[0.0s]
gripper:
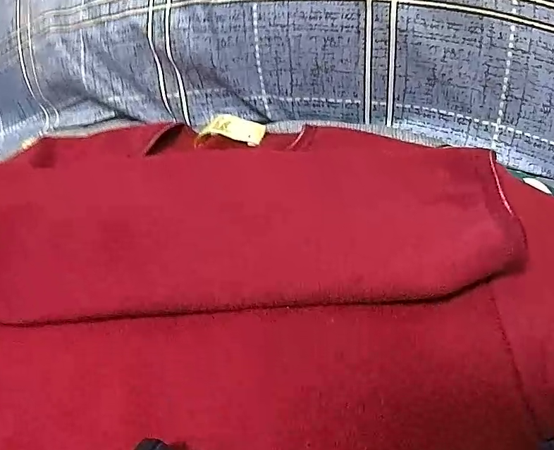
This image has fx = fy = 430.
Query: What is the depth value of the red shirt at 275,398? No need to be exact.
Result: Looks like 11 centimetres.
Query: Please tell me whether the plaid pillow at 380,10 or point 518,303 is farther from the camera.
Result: That's the plaid pillow at 380,10.
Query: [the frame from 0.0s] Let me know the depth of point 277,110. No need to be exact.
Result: Estimated at 29 centimetres.
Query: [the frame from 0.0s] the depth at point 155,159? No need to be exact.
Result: Point 155,159 sits about 21 centimetres away.
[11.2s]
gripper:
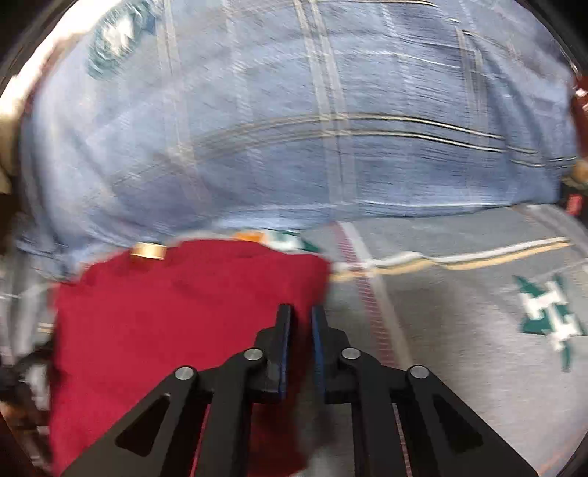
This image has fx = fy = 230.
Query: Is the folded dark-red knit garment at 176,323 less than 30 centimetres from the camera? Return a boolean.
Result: True
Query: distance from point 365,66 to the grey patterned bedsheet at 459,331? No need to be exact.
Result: roughly 24 centimetres
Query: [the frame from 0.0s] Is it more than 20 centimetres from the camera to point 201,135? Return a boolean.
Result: True
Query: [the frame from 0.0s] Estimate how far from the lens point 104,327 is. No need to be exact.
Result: Point 104,327 sits about 14 centimetres away.
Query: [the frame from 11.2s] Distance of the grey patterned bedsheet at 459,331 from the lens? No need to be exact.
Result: 11 centimetres, roughly.
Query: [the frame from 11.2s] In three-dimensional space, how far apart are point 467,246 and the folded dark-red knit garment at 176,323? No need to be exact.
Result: That's roughly 25 centimetres.
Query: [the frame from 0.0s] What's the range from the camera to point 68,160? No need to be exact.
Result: About 28 centimetres from the camera.
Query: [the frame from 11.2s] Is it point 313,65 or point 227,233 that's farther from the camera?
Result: Looks like point 227,233.
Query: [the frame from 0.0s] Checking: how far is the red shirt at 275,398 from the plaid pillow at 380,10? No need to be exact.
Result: About 22 centimetres apart.
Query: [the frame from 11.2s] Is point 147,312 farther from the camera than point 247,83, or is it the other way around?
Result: Point 247,83, by depth.
